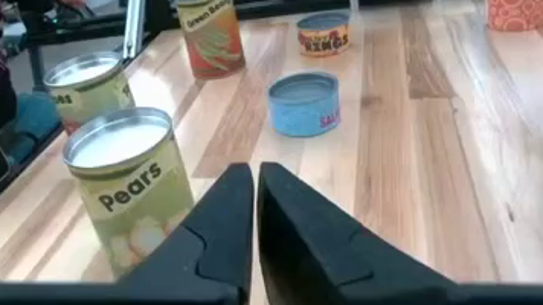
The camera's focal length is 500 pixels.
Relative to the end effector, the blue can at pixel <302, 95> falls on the right.
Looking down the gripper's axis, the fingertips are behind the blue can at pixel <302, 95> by 31.8 centimeters.
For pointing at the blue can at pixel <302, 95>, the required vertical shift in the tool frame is down.
